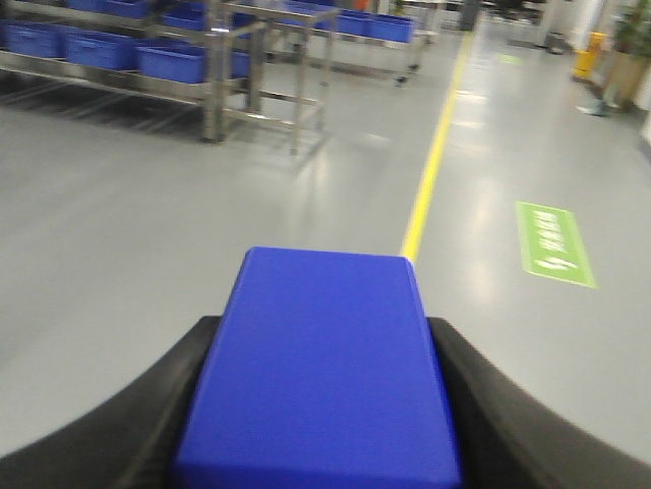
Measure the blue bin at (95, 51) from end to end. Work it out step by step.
Physical size ≈ 37.2 cm
Edges: (67, 51), (134, 51)
Size in pixels = 134 - 67 = 67 px
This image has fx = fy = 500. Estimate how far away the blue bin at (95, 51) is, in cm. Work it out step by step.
Depth = focal length × physical size / size in pixels = 500 × 37.2 / 67 = 277.6 cm
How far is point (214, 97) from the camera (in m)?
2.886
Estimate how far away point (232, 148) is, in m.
2.976
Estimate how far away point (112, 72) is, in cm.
288.2
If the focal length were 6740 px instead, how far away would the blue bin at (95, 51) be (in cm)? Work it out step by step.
Depth = focal length × physical size / size in pixels = 6740 × 37.2 / 67 = 3742.2 cm
